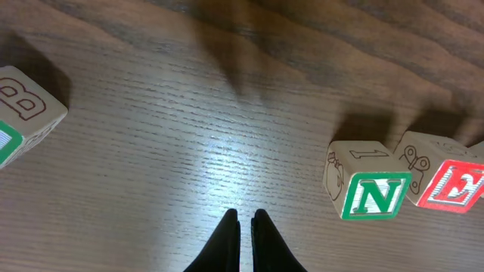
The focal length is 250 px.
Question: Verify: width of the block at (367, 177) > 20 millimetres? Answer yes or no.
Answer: yes

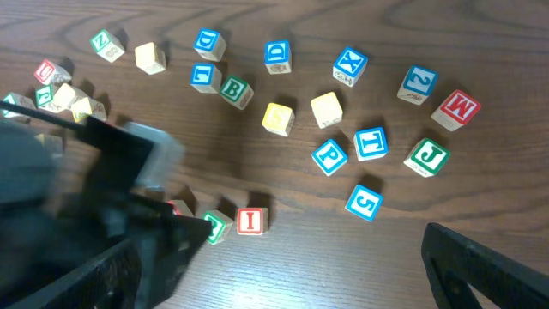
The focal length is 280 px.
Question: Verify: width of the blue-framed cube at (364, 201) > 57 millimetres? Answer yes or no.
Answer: no

